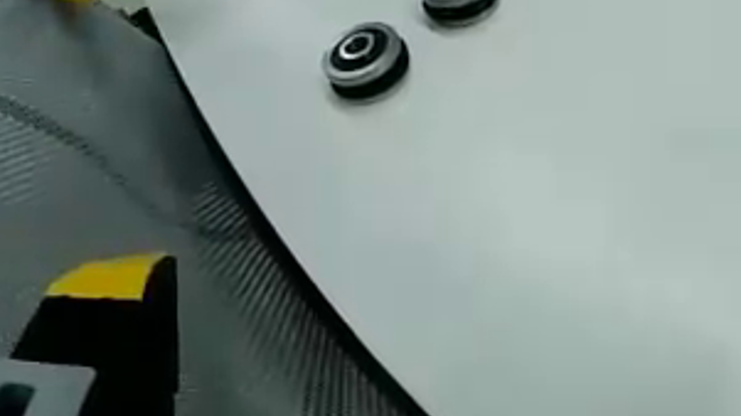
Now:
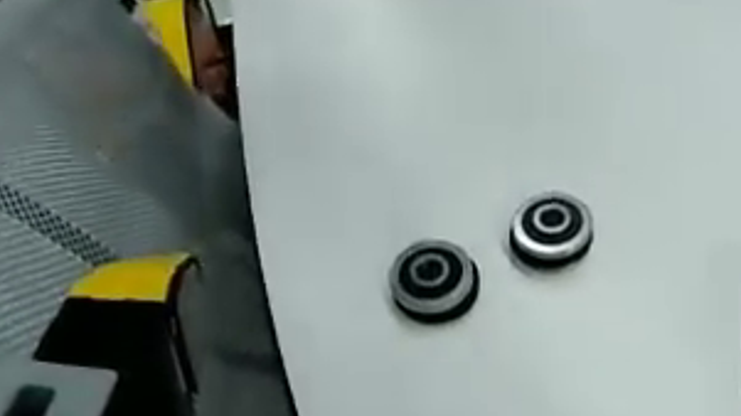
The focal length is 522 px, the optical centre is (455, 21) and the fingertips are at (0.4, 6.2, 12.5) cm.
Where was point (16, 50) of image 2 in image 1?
out of view
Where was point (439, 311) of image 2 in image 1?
[374, 78]
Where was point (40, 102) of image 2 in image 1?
out of view
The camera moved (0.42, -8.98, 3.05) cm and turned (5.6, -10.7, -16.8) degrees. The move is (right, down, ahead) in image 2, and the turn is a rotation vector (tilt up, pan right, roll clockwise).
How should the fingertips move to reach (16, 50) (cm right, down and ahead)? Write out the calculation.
In image 1: out of view, so can't triangulate
Depth ≈ 20.9 cm
Right of the camera ≈ -23.9 cm
Down from the camera ≈ 1.6 cm
Offset = (right, down, depth) - fingertips = (-23.9, 1.6, 20.9) - (0.4, 6.2, 12.5) = (-24.3, -4.6, 8.4) cm
Between the fingers? no
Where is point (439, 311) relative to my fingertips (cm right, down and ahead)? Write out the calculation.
In image 1: (374, 78)
Lens distortion: too large to triangulate
Depth ≈ 21.5 cm
Right of the camera ≈ -0.7 cm
Down from the camera ≈ 13.4 cm
Offset = (right, down, depth) - fingertips = (-0.7, 13.4, 21.5) - (0.4, 6.2, 12.5) = (-1.1, 7.2, 9.0) cm
Between the fingers? no
